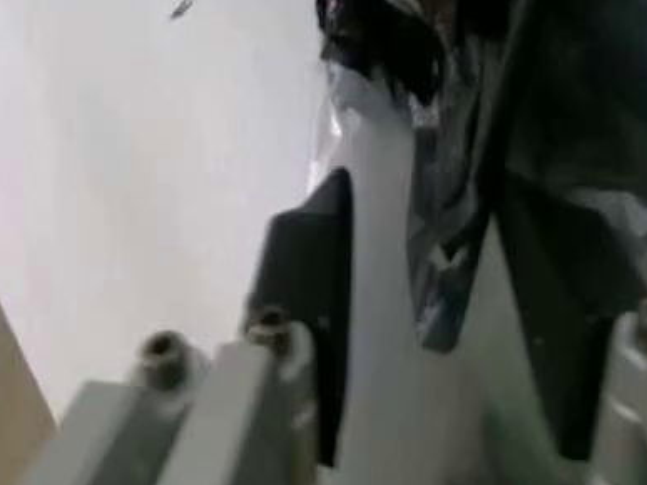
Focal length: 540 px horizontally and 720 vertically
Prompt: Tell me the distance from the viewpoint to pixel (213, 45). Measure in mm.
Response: It's about 243 millimeters away.

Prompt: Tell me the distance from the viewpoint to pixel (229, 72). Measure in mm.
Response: It's about 240 millimeters away.

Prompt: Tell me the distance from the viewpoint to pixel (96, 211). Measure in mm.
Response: It's about 409 millimeters away.

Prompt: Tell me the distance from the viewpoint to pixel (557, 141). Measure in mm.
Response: It's about 116 millimeters away.

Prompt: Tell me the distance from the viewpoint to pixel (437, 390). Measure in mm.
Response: It's about 158 millimeters away.

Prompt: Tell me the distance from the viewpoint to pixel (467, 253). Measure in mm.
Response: It's about 118 millimeters away.

